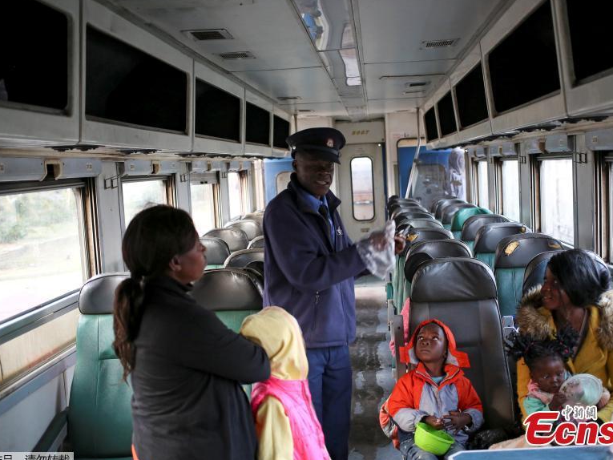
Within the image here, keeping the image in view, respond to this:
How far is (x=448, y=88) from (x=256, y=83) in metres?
2.04

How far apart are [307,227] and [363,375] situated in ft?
12.2

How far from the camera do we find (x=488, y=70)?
13.6 feet

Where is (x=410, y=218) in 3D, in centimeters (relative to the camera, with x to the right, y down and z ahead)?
(124, -14, 729)

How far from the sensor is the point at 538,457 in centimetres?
181

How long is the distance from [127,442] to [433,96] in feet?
19.9

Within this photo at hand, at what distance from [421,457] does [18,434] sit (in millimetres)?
2099

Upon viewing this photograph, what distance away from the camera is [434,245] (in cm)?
502

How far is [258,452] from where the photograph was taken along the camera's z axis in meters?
1.81

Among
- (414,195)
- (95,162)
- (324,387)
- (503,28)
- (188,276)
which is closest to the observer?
(188,276)

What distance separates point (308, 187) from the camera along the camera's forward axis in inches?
105

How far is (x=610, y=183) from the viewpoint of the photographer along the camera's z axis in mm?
4625

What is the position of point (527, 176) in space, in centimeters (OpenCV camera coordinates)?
(244, -59, 671)

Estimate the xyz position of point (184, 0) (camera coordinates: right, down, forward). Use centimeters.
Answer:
(-60, -114, 306)

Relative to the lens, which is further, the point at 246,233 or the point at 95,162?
the point at 246,233

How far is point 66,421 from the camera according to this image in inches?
140

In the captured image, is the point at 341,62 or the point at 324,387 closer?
the point at 324,387

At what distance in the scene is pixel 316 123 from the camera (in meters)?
11.5

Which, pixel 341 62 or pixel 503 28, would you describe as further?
pixel 341 62

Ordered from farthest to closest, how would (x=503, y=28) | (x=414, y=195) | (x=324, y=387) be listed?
(x=414, y=195)
(x=503, y=28)
(x=324, y=387)

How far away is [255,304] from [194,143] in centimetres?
151

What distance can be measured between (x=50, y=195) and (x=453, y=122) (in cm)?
439

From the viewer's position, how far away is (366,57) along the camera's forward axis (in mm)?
5142
